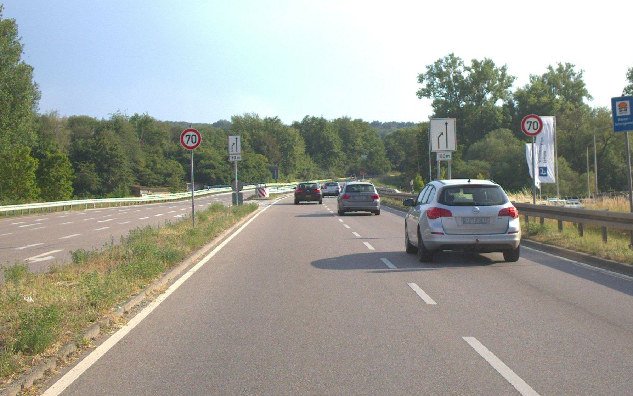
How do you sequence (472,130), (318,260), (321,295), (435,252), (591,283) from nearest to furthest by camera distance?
(321,295) < (591,283) < (435,252) < (318,260) < (472,130)

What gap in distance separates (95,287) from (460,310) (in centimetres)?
458

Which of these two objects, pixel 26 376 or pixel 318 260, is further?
pixel 318 260

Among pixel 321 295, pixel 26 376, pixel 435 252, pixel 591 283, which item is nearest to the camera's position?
pixel 26 376

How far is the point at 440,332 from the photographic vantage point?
1221 centimetres

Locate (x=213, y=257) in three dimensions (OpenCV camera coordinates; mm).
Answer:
(-2041, 1167, 23923)

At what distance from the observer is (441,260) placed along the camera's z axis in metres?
21.0

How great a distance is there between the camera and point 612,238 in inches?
1004

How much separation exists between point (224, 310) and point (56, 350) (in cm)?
472

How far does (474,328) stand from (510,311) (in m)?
1.71

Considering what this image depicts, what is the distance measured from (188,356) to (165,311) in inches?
145

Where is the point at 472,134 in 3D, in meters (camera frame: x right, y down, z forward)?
(7.55, -3.05, 58.78)

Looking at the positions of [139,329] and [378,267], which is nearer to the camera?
[139,329]

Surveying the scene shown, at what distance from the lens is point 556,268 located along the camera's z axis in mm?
20260

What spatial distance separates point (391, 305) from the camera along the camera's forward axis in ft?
48.6

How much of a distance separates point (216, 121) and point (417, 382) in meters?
25.7

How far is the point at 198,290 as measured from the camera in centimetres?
1693

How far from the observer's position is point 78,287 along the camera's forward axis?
49.9ft

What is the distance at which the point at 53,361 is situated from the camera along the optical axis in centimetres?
958

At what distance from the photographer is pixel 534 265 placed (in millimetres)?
21244

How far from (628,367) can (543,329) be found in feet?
8.85

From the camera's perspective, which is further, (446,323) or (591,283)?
(591,283)

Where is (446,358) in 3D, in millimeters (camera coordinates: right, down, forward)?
(1119, 1369, 10413)
